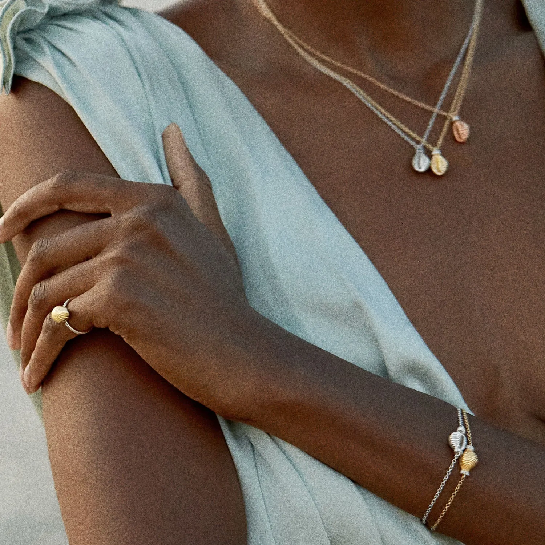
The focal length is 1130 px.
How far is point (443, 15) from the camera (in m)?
0.773
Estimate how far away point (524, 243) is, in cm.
67.4
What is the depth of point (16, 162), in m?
0.597
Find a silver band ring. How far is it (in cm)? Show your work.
Pixel: (64, 316)
Edge pixels: (56, 306), (80, 334)
Size in the image = √((80 − 56)² + (334 − 306)²) = 37 px
Real size ≈ 1.8 cm
Distance from the camera = focal length × real size / size in the image = 1130 × 1.8 / 37 = 55.0 cm
